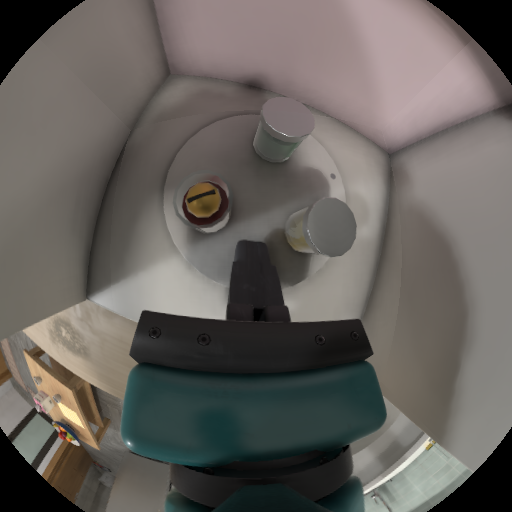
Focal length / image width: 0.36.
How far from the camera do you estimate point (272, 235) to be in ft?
0.474

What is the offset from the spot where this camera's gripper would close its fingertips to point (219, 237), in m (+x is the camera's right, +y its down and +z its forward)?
(-0.022, -0.018, 0.007)

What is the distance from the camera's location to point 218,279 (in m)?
0.140

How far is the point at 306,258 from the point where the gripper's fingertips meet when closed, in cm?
5.1

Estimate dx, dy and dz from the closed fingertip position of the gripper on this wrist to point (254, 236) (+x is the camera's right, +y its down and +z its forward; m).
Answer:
(0.004, -0.019, 0.011)

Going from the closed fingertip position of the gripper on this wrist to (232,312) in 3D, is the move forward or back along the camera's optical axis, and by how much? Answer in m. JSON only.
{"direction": "back", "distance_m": 0.058}

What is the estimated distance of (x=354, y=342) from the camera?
0.064 m

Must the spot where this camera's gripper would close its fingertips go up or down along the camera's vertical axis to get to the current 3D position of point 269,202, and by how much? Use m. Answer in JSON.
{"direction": "up", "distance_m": 0.047}

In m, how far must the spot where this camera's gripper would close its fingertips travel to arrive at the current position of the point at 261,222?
0.034

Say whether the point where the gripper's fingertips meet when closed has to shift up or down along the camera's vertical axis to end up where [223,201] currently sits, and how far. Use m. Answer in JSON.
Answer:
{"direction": "up", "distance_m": 0.039}

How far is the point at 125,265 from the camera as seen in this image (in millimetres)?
135

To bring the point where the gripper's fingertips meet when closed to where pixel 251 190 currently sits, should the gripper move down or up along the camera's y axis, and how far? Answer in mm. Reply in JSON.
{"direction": "up", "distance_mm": 56}

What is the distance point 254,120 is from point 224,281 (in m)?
0.143

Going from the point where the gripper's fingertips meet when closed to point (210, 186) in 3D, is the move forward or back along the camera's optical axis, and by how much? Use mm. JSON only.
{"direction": "back", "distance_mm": 33}

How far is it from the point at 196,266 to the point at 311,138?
15.4cm

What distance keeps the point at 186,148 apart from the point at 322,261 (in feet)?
0.493

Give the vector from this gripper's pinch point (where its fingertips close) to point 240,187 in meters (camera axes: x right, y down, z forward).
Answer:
(-0.007, -0.058, 0.007)

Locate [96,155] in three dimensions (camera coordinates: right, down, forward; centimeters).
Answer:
(-12.9, -8.1, 9.4)

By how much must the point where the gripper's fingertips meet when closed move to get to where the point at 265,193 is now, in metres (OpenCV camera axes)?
(0.013, -0.054, 0.010)

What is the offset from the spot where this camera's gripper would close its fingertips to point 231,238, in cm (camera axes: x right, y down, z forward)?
(-1.3, -1.7, 0.8)
